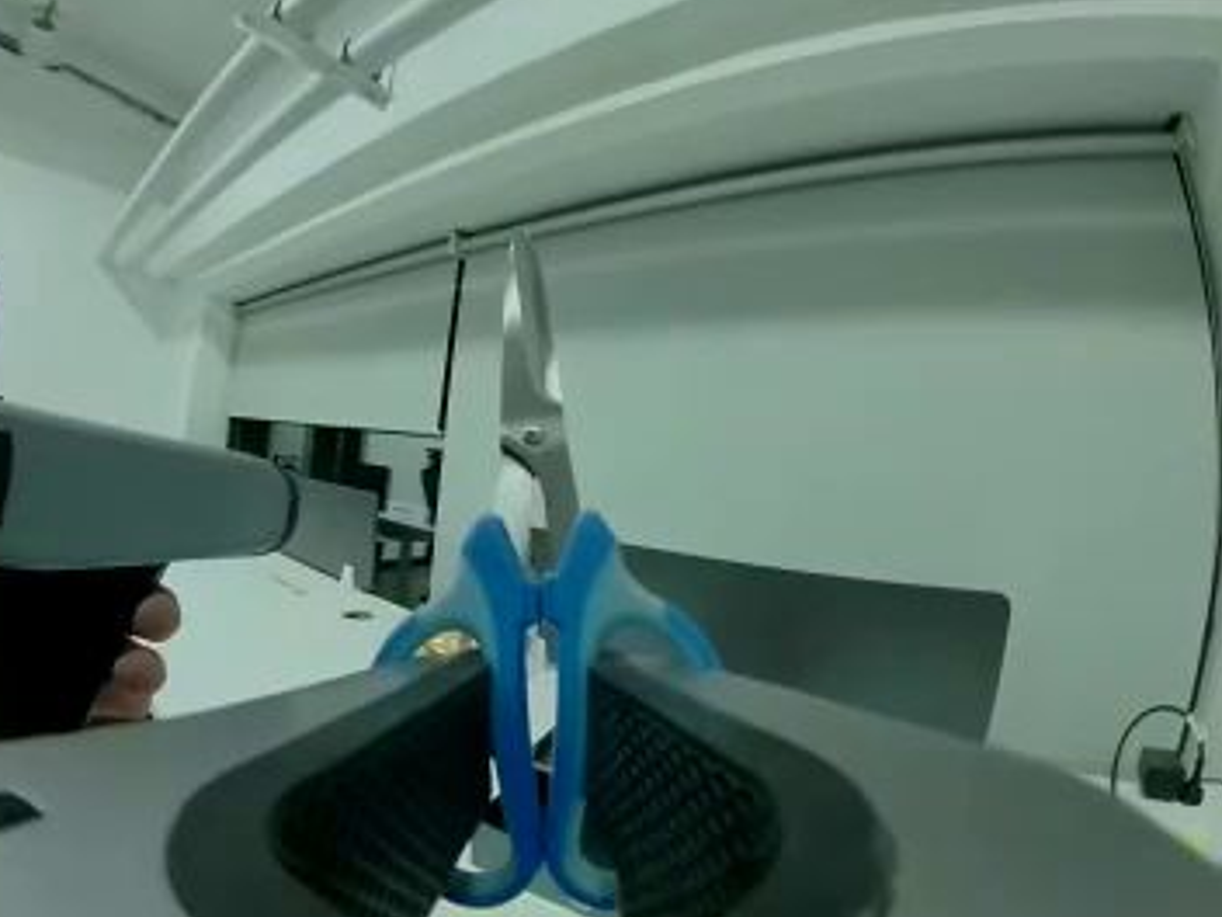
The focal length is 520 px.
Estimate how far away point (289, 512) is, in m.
0.131
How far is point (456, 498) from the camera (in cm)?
146.7
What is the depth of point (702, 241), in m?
1.131
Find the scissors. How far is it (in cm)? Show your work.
Location: (501, 599)
Edges: (458, 558), (703, 636)
Apparent size = √((703 - 458)² + (636 - 558)²) = 257 px
Actual size ≈ 5.6 cm
Distance = focal length · actual size / apparent size = 520 · 5.6 / 257 = 11.3 cm
